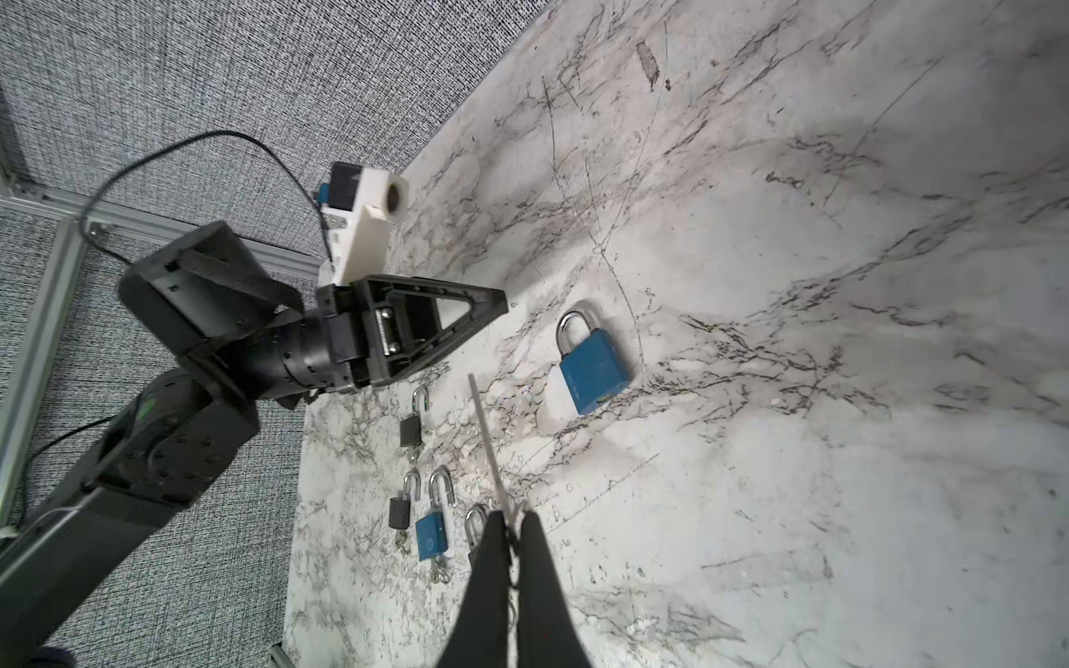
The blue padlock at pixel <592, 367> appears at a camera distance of 25 centimetres.
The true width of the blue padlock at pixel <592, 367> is 4 centimetres.
